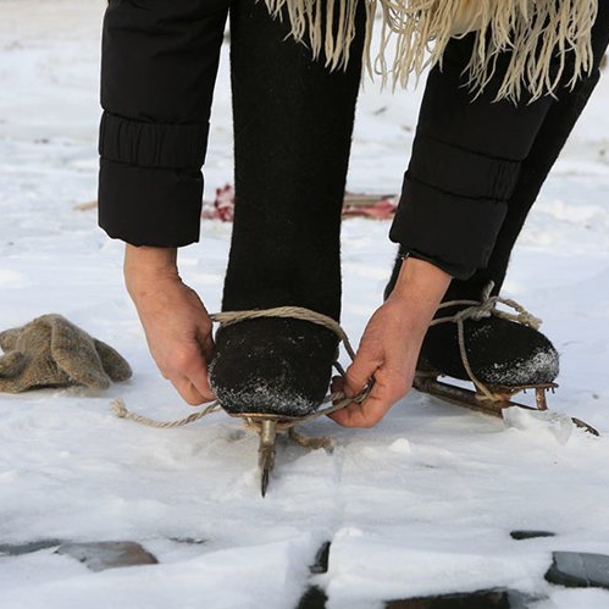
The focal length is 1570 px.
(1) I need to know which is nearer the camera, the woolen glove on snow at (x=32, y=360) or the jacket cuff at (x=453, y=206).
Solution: The jacket cuff
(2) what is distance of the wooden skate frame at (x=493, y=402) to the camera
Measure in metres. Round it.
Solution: 1.6 m
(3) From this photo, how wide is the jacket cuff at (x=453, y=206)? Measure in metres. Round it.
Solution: 0.1 m
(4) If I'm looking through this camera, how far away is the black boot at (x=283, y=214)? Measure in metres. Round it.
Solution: 1.5 m
